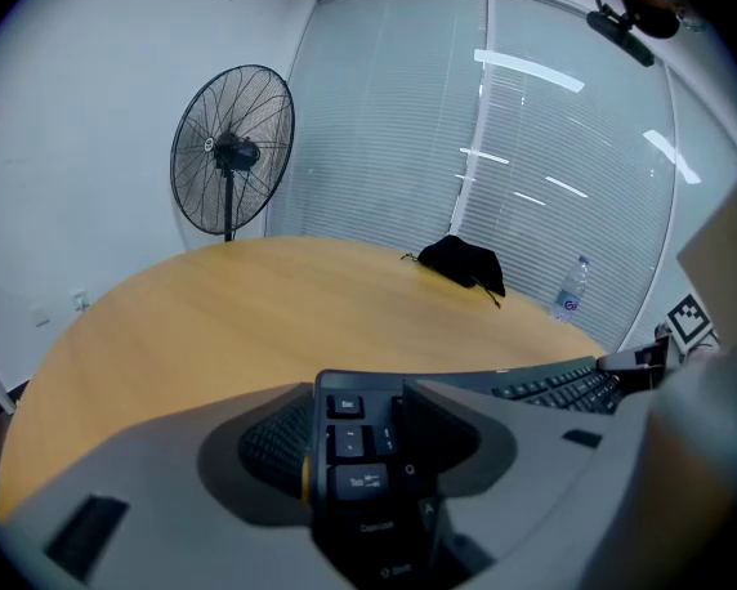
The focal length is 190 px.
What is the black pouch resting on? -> The wooden table.
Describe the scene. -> A gripper holds a dark keyboard over a light wooden table in a room with white walls and glass panels with blinds. A black drawstring pouch and a plastic bottle are near the far edge of the table. A round black fan stands behind it on the left.
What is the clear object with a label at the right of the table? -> It is a plastic bottle.
How far is the surface at column 509, row 156 from where the picture was taken in m? Roughly is fine. -> 0.57 m.
